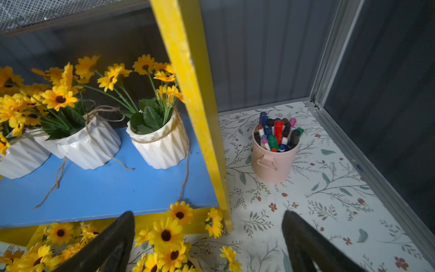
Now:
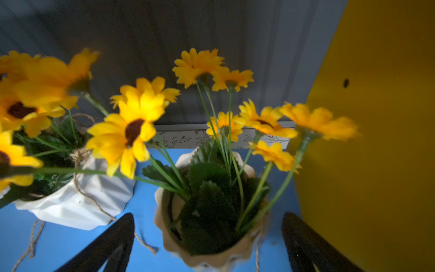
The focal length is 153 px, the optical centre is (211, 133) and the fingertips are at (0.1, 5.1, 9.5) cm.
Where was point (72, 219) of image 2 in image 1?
[85, 154]
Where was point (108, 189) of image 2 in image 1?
[104, 138]
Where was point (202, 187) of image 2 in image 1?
[145, 108]
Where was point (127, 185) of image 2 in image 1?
[115, 141]
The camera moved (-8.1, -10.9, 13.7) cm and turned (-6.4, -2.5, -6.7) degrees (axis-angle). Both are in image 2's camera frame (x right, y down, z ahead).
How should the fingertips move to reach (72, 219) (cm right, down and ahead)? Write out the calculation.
Match in image 1: (85, 154)
Lens distortion: small
Without the rotation = (85, 154) rotated by (6.4, 2.5, 6.7) degrees = (96, 123)
Shift in y = 123 − 219 = -96 px
Pixels from centre = 123 − 133 = -10 px
Depth = (focal length × move down − pixels from centre × move ahead) / shift = (153 × (-10.9) − (-10) × 13.7) / (-96) = (-1667.7 − (-137)) / (-96) = -1530.7 / (-96) = 15.9 cm
Right of the camera ≈ -14.5 cm
Down from the camera ≈ 8.4 cm
Offset = (right, down, depth) − fingertips = (-14.5, 8.4, 15.9) − (0.1, 5.1, 9.5) = (-14.6, 3.3, 6.4) cm
Between the fingers? no
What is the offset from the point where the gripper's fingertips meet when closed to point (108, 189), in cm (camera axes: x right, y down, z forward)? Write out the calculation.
Match in image 1: (104, 138)
Lens distortion: small
Without the rotation = (104, 138) rotated by (6.4, 2.5, 6.7) degrees = (114, 109)
Shift in y = 109 − 189 = -80 px
Pixels from centre = 109 − 133 = -24 px
Depth = (focal length × move down − pixels from centre × move ahead) / shift = (153 × (-10.9) − (-24) × 13.7) / (-80) = (-1667.7 − (-328.8)) / (-80) = -1338.9 / (-80) = 16.7 cm
Right of the camera ≈ -11.3 cm
Down from the camera ≈ 5.7 cm
Offset = (right, down, depth) − fingertips = (-11.3, 5.7, 16.7) − (0.1, 5.1, 9.5) = (-11.4, 0.6, 7.2) cm
Between the fingers? no
